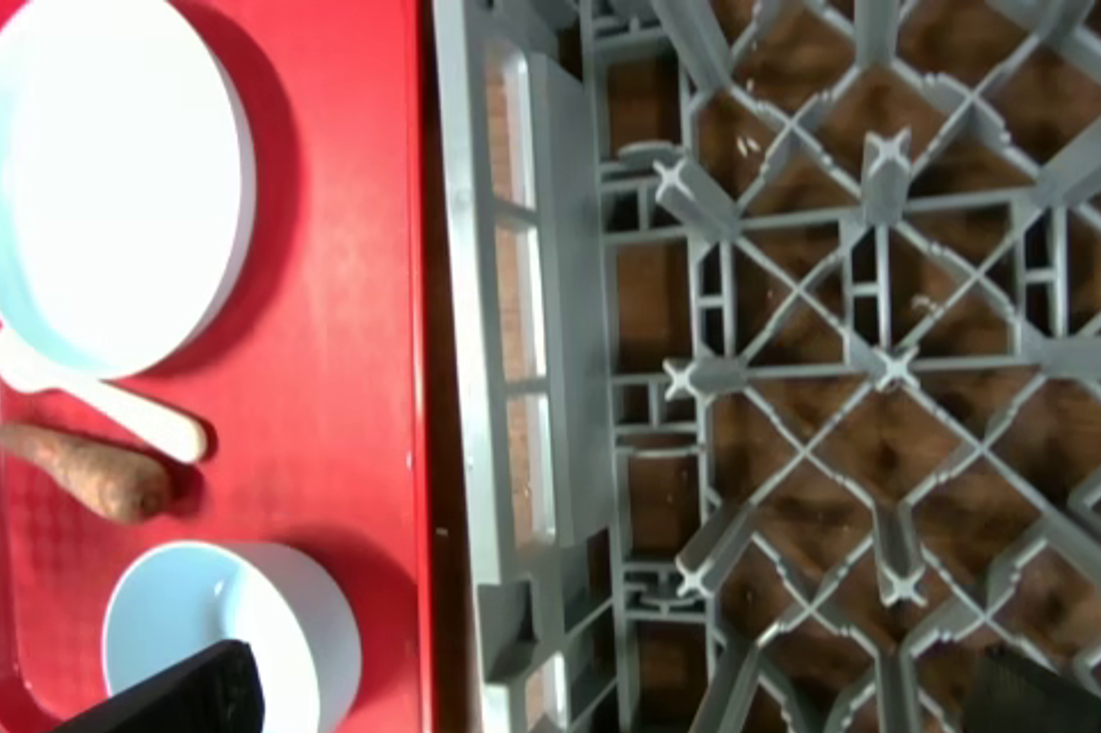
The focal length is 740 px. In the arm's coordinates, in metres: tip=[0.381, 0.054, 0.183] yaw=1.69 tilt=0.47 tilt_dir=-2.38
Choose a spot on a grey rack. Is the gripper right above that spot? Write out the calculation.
Grey rack: pixel (540, 179)
Going straight down, the gripper lands at: (761, 476)
Offset right in the picture ≈ -0.065 m
Offset up in the picture ≈ 0.098 m
Picture right, in the arm's axes = (cos(yaw), sin(yaw)) = (cos(1.69), sin(1.69)) = (-0.119, 0.993)
Picture up, in the arm's axes = (-sin(yaw), cos(yaw)) = (-0.993, -0.119)
Move = offset right × picture right + offset up × picture up = -0.065 × (-0.119, 0.993) + 0.098 × (-0.993, -0.119) = (-0.090, -0.076) m
New position = tip + move = (0.381, 0.054) + (-0.090, -0.076) = (0.291, -0.022) m
Length of the move = √((-0.090)² + (-0.076)²) = 0.118 m
Lined up (within 0.02 m)? 0.118 ≥ 0.02, so no
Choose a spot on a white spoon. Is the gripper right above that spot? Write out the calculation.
White spoon: pixel (33, 375)
Going straight down, the gripper lands at: (761, 476)
Offset right in the picture ≈ -0.381 m
Offset up in the picture ≈ 0.035 m
Picture right, in the arm's axes = (cos(yaw), sin(yaw)) = (cos(1.69), sin(1.69)) = (-0.119, 0.993)
Picture up, in the arm's axes = (-sin(yaw), cos(yaw)) = (-0.993, -0.119)
Move = offset right × picture right + offset up × picture up = -0.381 × (-0.119, 0.993) + 0.035 × (-0.993, -0.119) = (0.011, -0.382) m
New position = tip + move = (0.381, 0.054) + (0.011, -0.382) = (0.392, -0.328) m
Length of the move = √(0.011² + (-0.382)²) = 0.382 m
Lined up (within 0.02 m)? 0.382 ≥ 0.02, so no
